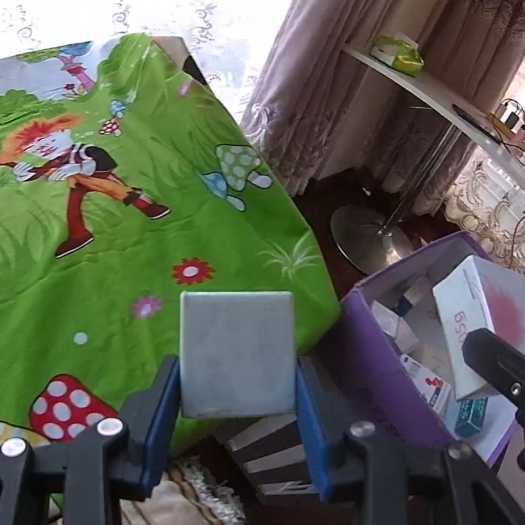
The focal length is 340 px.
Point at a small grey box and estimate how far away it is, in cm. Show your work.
Location: (237, 354)
Edges: (236, 292), (238, 416)
Size in pixels = √((238 - 236)² + (416 - 292)²) = 124 px
True size ≈ 4.2 cm
Distance from the camera = focal length · true size / size in pixels = 340 · 4.2 / 124 = 11.5 cm
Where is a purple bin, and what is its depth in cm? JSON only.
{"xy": [361, 359], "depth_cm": 31.0}
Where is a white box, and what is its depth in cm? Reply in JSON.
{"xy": [483, 295], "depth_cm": 12.8}
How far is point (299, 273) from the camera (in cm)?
30.8
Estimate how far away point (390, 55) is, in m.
0.686
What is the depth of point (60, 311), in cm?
22.9
